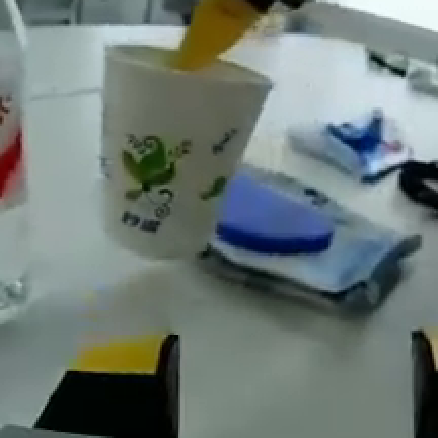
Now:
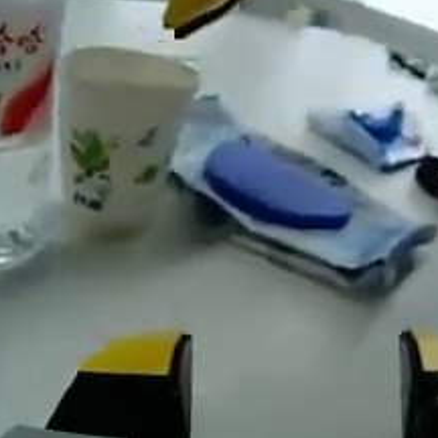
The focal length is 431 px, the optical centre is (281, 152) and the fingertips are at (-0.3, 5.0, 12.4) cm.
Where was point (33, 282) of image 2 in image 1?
[27, 333]
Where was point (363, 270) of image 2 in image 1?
[347, 292]
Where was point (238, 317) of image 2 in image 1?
[224, 348]
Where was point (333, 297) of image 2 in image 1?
[319, 319]
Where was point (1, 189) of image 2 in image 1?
out of view
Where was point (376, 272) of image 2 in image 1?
[359, 294]
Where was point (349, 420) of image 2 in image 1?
out of view
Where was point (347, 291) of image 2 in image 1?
[332, 312]
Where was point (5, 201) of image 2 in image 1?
out of view
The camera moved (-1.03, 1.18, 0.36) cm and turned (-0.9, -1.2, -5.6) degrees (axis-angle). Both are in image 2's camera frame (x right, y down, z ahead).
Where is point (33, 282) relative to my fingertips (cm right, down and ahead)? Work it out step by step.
Same point in image 1: (27, 333)
Lens distortion: too large to triangulate
Estimated depth ≈ 15.4 cm
Right of the camera ≈ -10.5 cm
Down from the camera ≈ 5.5 cm
From the fingertips = (right, down, depth) - fingertips = (-10.5, 5.5, 15.4) - (-0.3, 5.0, 12.4) = (-10.2, 0.5, 3.0) cm
Between the fingers? no
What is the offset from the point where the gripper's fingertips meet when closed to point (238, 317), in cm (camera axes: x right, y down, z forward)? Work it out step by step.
Same point in image 1: (224, 348)
Lens distortion: too large to triangulate
Estimated depth ≈ 17.8 cm
Right of the camera ≈ -1.9 cm
Down from the camera ≈ 7.2 cm
From the fingertips = (right, down, depth) - fingertips = (-1.9, 7.2, 17.8) - (-0.3, 5.0, 12.4) = (-1.6, 2.2, 5.4) cm
Between the fingers? no
